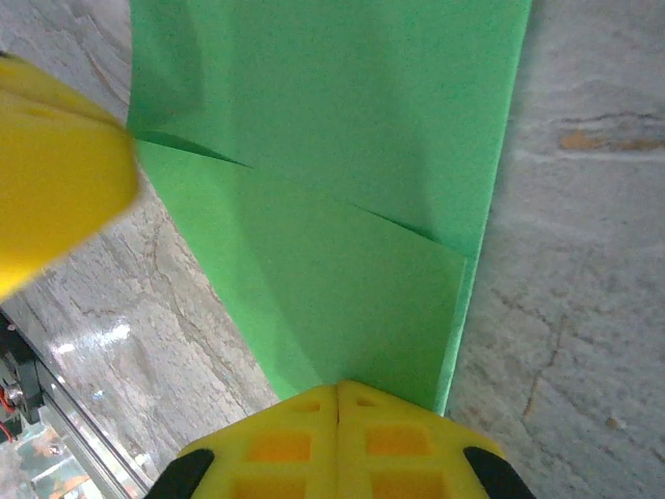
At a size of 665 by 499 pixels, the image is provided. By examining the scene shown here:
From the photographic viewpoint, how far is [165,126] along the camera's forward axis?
107 mm

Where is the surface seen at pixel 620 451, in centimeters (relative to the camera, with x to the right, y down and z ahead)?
(4.3, 3.0, 6.1)

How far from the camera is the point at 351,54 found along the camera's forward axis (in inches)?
2.68

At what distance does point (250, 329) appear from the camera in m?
0.108

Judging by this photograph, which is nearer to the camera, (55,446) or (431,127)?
(431,127)

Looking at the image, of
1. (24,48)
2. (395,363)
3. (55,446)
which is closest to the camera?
(395,363)

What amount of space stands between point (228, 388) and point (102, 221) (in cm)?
7.1

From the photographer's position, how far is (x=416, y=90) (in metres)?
0.063

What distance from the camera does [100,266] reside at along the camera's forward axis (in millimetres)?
162

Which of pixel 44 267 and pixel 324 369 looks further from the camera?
pixel 324 369

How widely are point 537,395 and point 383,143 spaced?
0.049 metres

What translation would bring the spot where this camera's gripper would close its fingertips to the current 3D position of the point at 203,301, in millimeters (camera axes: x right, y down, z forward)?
(-40, -20, 28)

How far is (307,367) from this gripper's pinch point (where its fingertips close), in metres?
0.011

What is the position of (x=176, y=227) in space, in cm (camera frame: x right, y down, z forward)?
(-4.7, -0.7, 11.9)

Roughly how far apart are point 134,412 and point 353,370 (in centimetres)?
14.4

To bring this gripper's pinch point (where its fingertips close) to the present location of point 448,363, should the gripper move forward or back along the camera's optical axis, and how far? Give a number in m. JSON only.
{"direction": "back", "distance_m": 0.019}

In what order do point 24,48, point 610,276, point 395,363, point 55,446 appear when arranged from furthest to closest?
point 55,446 → point 24,48 → point 395,363 → point 610,276

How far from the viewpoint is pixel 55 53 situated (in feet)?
0.447

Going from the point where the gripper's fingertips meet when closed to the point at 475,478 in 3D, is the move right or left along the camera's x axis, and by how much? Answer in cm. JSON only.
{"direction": "right", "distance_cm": 1.9}

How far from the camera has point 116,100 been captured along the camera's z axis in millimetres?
120

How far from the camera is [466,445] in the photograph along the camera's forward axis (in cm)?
6.4

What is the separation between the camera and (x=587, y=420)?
6.2 cm

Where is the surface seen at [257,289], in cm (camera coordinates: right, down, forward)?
(-1.9, 1.0, 10.1)

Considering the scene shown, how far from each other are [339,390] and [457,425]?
2.6cm

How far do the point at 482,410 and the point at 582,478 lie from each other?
0.058ft

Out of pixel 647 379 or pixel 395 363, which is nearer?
pixel 647 379

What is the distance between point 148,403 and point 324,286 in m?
0.127
